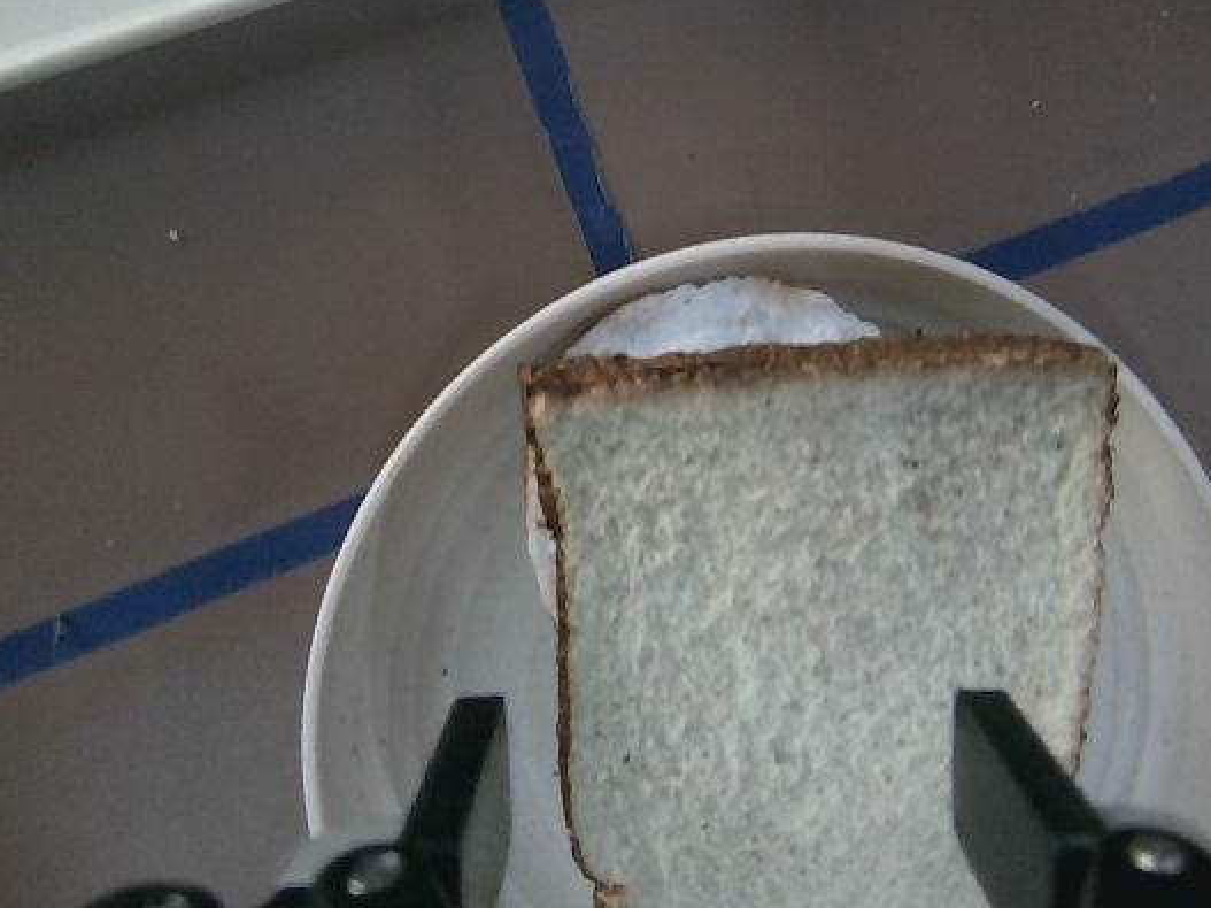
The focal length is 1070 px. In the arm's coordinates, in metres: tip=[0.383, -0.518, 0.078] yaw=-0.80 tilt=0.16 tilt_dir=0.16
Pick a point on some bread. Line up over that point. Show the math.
Bread: pixel (828, 589)
Spot straight below the gripper: (696, 679)
Offset right in the picture ≈ 0.025 m
Offset up in the picture ≈ 0.015 m
Picture right, in the arm's axes = (cos(yaw), sin(yaw)) = (cos(-0.80), sin(-0.80)) = (0.697, -0.717)
Picture up, in the arm's axes = (-sin(yaw), cos(yaw)) = (0.717, 0.697)
Move = offset right × picture right + offset up × picture up = 0.025 × (0.697, -0.717) + 0.015 × (0.717, 0.697) = (0.028, -0.007) m
Target = tip + move = (0.383, -0.518) + (0.028, -0.007) = (0.411, -0.525) m
Length of the move = √(0.028² + (-0.007)²) = 0.029 m
Lined up before moving (within 0.02 m)? 0.029 ≥ 0.02, so no
